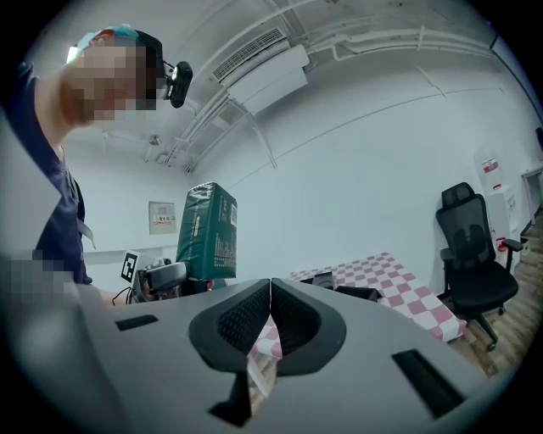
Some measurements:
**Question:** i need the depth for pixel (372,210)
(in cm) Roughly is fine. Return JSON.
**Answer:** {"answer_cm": 102}

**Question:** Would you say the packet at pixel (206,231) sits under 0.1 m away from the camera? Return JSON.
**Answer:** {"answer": false}

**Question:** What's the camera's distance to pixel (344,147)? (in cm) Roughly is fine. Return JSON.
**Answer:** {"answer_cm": 115}

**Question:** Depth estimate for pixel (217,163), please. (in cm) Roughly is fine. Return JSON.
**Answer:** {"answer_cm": 218}

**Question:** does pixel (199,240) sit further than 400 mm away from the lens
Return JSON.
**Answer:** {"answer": false}

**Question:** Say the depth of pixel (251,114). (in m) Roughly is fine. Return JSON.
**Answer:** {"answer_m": 1.68}

